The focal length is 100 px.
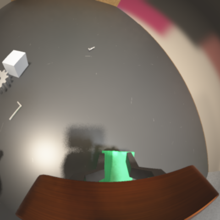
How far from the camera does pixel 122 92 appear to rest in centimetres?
21.9

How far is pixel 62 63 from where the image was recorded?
0.589ft

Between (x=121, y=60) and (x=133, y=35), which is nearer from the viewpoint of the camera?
(x=121, y=60)

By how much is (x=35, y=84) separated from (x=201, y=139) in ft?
2.370

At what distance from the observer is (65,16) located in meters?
0.261

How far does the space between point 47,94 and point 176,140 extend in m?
0.348

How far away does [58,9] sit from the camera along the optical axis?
0.272 metres

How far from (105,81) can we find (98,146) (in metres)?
0.134

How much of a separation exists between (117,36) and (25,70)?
13.48 inches

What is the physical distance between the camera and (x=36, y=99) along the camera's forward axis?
0.135 m

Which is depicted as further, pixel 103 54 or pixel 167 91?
pixel 167 91

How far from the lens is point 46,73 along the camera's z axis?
6.17 inches

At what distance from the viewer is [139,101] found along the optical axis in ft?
0.769

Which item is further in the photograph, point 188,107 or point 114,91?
point 188,107

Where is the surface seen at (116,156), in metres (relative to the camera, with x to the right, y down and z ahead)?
(0.009, 0.060, 0.121)

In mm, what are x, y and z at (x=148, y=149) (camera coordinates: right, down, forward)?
(84, 84, 197)

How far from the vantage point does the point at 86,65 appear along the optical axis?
204mm
